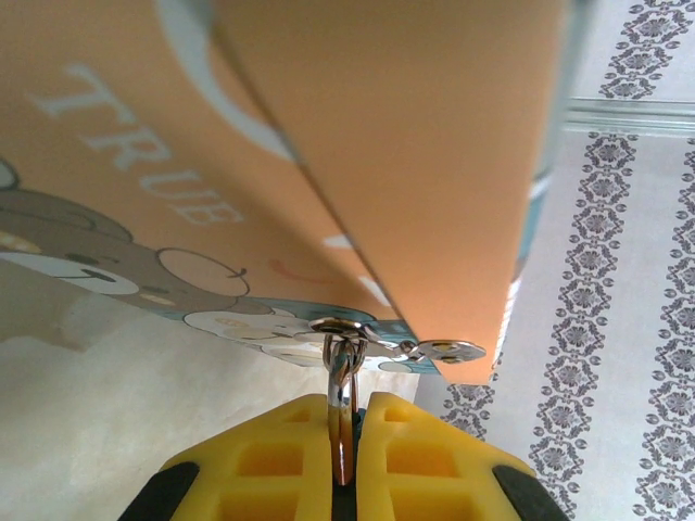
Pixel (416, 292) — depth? 63 mm
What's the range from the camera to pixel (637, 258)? 630 mm
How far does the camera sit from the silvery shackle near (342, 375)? 74 mm
